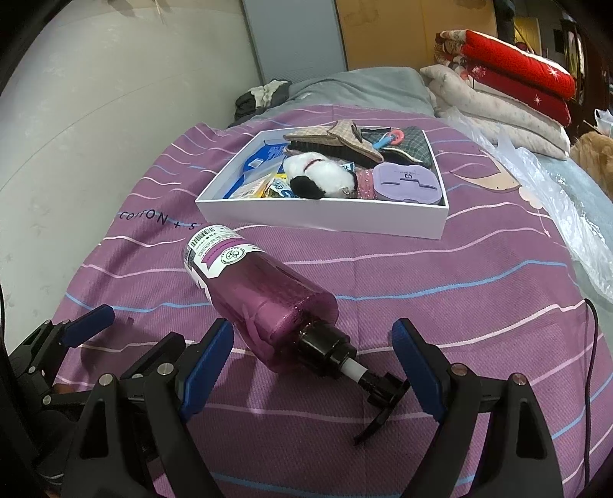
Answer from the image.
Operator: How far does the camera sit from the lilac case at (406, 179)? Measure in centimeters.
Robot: 19.2 centimeters.
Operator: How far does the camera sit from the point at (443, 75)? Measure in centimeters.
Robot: 46.5 centimeters.
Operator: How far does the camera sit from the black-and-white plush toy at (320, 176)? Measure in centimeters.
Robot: 20.0 centimeters.
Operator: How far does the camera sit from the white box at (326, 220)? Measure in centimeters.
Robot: 21.6 centimeters.
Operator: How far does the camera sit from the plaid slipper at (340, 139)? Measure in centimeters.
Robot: 25.4 centimeters.
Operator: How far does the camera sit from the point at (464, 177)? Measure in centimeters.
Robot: 23.6 centimeters.
